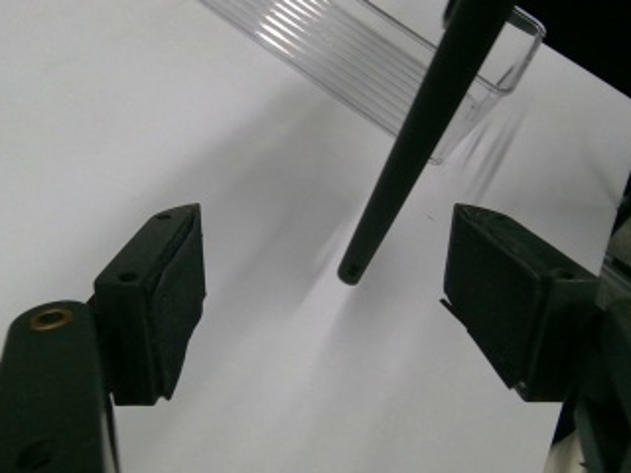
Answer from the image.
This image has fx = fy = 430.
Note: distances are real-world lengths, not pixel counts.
The segment joining pixel (x=438, y=302) and pixel (x=533, y=95) has a length of 9.7 inches.
In this image, the depth of pixel (x=533, y=95) is roughly 15.5 inches.
In this photo, of pixel (x=271, y=44) and pixel (x=438, y=302), the more distant one is pixel (x=271, y=44).
